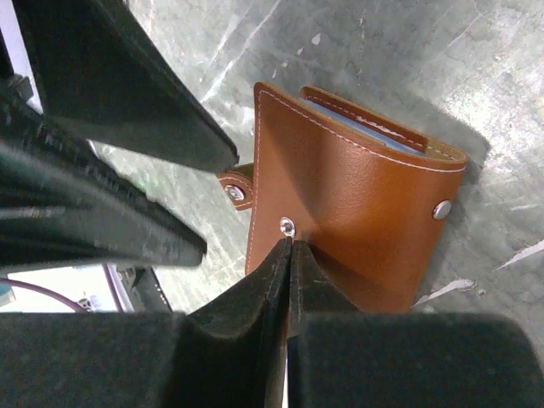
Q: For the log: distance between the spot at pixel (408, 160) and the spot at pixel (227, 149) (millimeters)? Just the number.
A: 75
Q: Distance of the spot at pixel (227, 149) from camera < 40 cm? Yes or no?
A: Yes.
